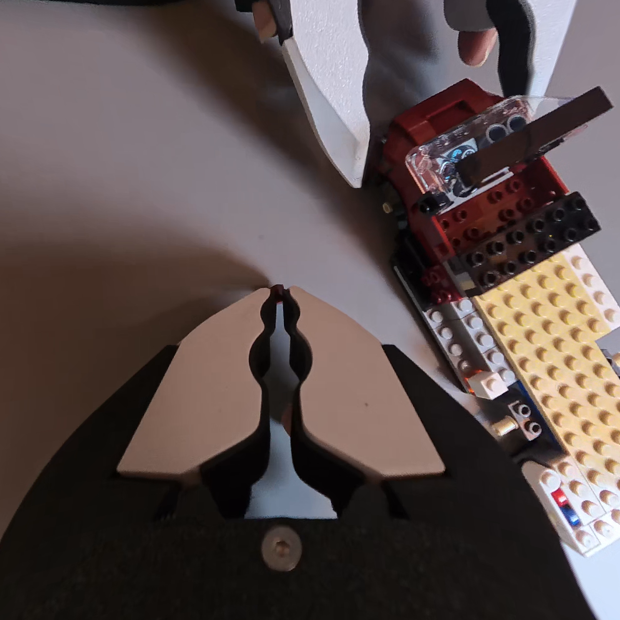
- Identify whichever of point <390, 167> and point <227, 79> lies farther from the camera.
- That would be point <227, 79>.
- Identify whichever of point <583, 214> and point <427, 81> lies farther from the camera.
- That would be point <427, 81>.
- From where this photo was taken, how far away is point <148, 220>?
- Somewhere near 15.1 centimeters.
- the camera and point <274, 400> more than 20 centimeters apart?
- No
- What is the depth value of point <378, 274>?
- I'd say 15.8 centimeters.
- Find the real distance, not the image one, between point <427, 81> and point <148, 220>.
- Close to 14.9 centimeters.
- Distance between point <378, 274> and point <583, 214> please
- Somewhere around 7.3 centimeters.
